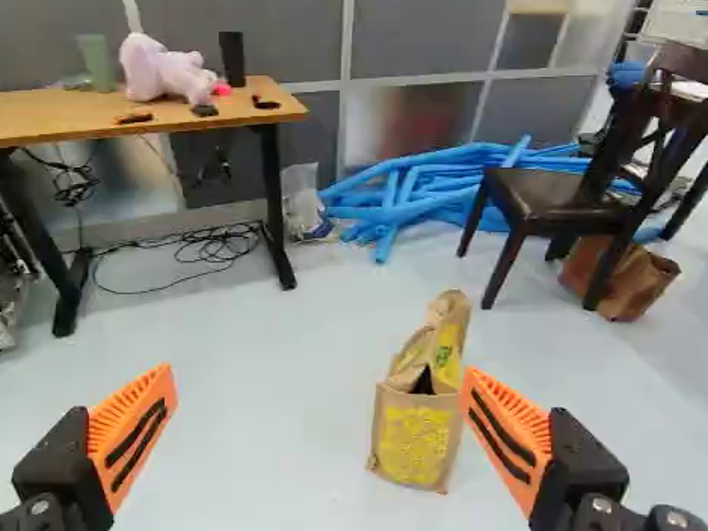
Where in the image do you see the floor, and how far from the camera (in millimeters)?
[257,528], 800 millimeters

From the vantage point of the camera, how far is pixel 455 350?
1148 mm

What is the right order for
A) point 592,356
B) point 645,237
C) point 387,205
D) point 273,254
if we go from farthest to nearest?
1. point 645,237
2. point 387,205
3. point 273,254
4. point 592,356

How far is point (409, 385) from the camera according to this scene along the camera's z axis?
0.86 metres

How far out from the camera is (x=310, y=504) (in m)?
0.86

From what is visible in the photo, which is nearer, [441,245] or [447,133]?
[441,245]

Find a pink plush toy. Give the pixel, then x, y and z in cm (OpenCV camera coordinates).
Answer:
[163, 71], at (-60.7, -61.3, 114.0)

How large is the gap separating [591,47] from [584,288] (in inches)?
63.44

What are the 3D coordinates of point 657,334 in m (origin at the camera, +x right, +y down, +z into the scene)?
(1.185, 0.277, 1.514)

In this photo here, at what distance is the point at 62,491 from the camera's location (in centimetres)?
9.5

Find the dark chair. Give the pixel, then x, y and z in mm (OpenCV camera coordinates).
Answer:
(553,202), at (696, -215, 1383)

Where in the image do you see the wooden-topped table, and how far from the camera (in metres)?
[47,115], 1.017 metres

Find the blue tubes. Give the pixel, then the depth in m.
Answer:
[423,190], 2.025 m

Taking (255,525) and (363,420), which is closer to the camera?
(255,525)

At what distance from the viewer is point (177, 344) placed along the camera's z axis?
1243 millimetres

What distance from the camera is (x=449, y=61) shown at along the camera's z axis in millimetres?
2011

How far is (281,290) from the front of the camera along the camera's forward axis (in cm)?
154.3

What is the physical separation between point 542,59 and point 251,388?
2384 mm

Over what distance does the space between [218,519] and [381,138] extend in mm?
1888

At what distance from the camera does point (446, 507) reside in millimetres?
894

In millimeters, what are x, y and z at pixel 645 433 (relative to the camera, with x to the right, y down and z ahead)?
(882, 516, 1135)

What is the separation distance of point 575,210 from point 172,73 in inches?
55.98
